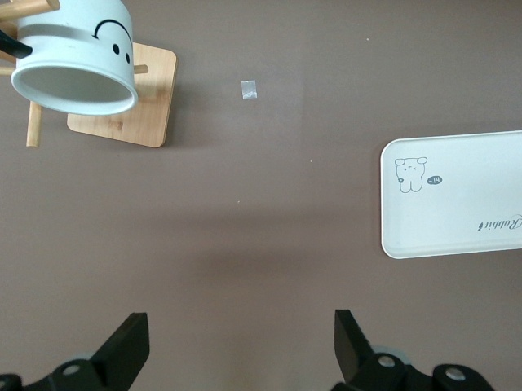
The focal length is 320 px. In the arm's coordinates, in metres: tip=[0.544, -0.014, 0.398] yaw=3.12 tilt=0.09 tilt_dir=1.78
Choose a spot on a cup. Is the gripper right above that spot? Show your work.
Cup: pixel (77, 49)
Where the gripper would land: (252, 194)
Offset right in the picture ~ -0.128 m
Offset up in the picture ~ 0.163 m
Picture right, in the arm's axes = (cos(yaw), sin(yaw)) = (cos(3.12), sin(3.12)) = (-1.000, 0.022)
Picture up, in the arm's axes = (-sin(yaw), cos(yaw)) = (-0.022, -1.000)
Move = offset right * picture right + offset up * picture up = -0.128 * (-1.000, 0.022) + 0.163 * (-0.022, -1.000) = (0.124, -0.166) m
New position = tip + move = (0.544, -0.014) + (0.124, -0.166) = (0.668, -0.180) m
Length of the move = sqrt(0.124**2 + (-0.166)**2) = 0.207 m
Lined up (within 0.02 m)? 0.207 >= 0.02, so no
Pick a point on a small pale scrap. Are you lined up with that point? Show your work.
Small pale scrap: pixel (250, 90)
Where the gripper would land: (252, 194)
Offset right in the picture ~ 0.000 m
Offset up in the picture ~ 0.176 m
Picture right, in the arm's axes = (cos(yaw), sin(yaw)) = (cos(3.12), sin(3.12)) = (-1.000, 0.022)
Picture up, in the arm's axes = (-sin(yaw), cos(yaw)) = (-0.022, -1.000)
Move = offset right * picture right + offset up * picture up = 0.000 * (-1.000, 0.022) + 0.176 * (-0.022, -1.000) = (-0.004, -0.176) m
New position = tip + move = (0.544, -0.014) + (-0.004, -0.176) = (0.540, -0.190) m
Length of the move = sqrt((-0.004)**2 + (-0.176)**2) = 0.176 m
Lined up (within 0.02 m)? 0.176 >= 0.02, so no
